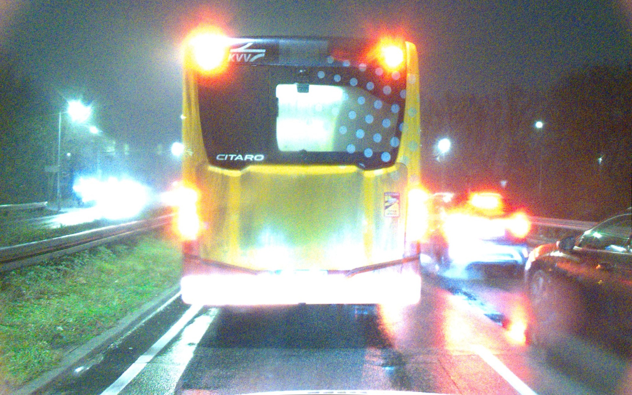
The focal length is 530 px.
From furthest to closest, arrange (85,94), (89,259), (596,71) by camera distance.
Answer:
(85,94) > (596,71) > (89,259)

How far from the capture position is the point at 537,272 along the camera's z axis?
270 inches

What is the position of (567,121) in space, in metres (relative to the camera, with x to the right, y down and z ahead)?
(16.55, -4.63, 35.69)

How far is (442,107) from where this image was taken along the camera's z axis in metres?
5.19

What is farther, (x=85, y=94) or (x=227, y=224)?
(x=85, y=94)

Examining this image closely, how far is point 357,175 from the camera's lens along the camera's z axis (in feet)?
17.7

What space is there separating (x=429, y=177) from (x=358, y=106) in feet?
3.25

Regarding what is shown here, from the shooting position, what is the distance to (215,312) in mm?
5301

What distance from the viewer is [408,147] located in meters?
5.42

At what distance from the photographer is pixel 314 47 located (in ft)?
17.8

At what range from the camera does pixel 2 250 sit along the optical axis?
21.2ft

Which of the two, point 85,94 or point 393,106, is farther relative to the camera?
point 85,94

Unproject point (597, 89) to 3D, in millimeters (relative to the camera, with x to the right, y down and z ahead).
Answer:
(17241, -6261, 33172)

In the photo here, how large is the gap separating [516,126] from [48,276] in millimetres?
35783

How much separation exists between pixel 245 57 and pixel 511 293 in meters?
5.72

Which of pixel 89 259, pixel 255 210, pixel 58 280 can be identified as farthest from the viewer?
pixel 89 259

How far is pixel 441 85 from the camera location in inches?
208

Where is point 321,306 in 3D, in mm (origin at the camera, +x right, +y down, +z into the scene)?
(2, 1070, 5315)

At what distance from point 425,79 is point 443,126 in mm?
520

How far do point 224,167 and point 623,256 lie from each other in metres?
3.99

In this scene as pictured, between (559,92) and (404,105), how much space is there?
34713mm

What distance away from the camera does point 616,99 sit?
3596cm

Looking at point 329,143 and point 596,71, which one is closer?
point 329,143
